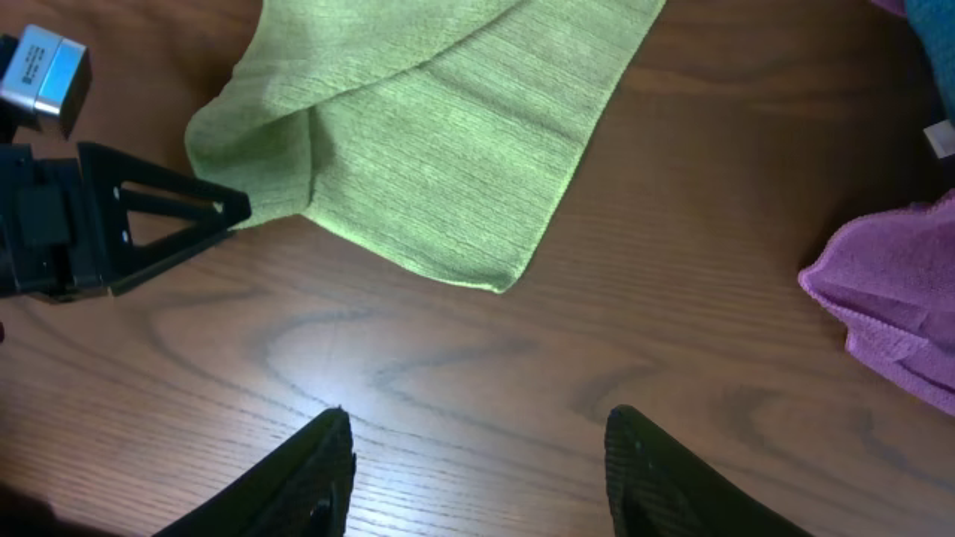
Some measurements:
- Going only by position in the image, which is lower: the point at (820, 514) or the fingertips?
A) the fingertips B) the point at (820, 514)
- B
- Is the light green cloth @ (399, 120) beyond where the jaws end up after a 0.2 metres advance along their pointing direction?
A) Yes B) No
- A
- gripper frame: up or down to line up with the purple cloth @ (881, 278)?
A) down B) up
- A
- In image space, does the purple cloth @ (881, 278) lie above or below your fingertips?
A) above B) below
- A
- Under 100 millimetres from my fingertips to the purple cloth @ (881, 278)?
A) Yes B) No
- B
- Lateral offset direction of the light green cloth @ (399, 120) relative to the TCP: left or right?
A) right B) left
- B
